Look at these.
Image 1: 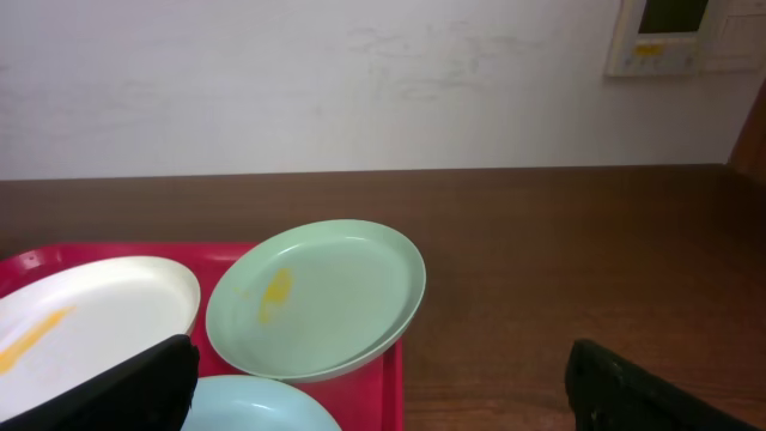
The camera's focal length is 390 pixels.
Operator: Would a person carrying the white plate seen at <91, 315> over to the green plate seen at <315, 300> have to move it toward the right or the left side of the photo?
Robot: right
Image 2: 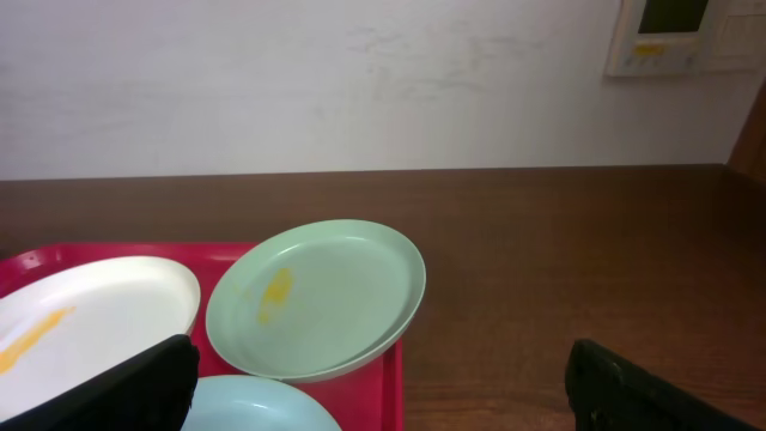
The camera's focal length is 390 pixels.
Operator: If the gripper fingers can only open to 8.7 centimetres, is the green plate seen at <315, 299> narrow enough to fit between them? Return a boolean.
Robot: false
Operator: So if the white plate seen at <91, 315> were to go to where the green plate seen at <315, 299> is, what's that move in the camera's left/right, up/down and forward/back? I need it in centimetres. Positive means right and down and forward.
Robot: 20.1, -1.4, 0.3
